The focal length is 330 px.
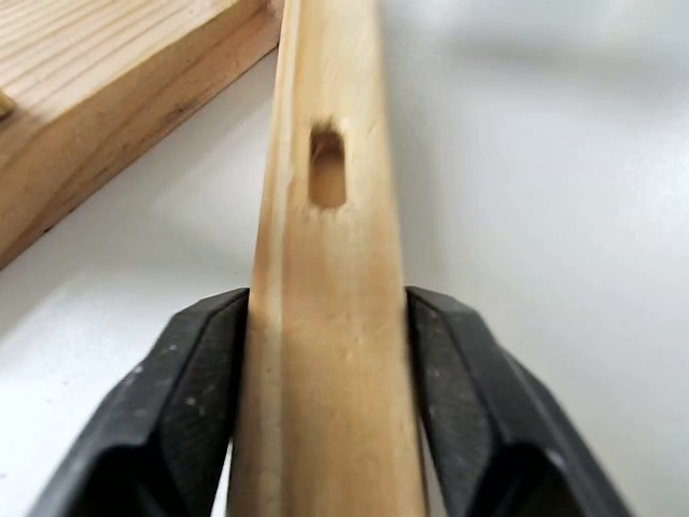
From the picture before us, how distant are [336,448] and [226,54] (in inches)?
6.93

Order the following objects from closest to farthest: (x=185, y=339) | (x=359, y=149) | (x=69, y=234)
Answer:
(x=185, y=339) < (x=359, y=149) < (x=69, y=234)

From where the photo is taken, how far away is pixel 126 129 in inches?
5.27

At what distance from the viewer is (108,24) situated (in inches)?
5.72

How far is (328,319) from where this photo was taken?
78mm

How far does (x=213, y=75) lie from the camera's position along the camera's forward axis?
15.7 centimetres

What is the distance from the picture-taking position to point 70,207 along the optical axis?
128 mm

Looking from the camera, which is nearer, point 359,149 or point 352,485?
point 352,485

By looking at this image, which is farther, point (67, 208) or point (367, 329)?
point (67, 208)

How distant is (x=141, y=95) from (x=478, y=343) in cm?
15.4

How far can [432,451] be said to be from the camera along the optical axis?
70 mm

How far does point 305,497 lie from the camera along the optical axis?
0.064m

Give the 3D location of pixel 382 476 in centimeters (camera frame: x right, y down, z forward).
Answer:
(1.0, 4.0, 6.6)

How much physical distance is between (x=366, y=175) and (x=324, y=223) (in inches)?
0.79

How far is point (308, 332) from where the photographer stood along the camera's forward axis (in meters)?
0.077

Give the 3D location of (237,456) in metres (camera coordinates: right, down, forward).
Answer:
(-0.020, 0.037, 0.068)

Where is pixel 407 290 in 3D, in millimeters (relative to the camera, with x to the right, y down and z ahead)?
(19, 3, 85)

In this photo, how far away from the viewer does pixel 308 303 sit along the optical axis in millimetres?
80

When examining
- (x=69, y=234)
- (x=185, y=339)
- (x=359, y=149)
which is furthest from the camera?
(x=69, y=234)

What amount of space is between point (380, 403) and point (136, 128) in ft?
0.474

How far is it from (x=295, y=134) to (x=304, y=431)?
0.272 feet

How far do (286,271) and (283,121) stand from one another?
0.168 feet
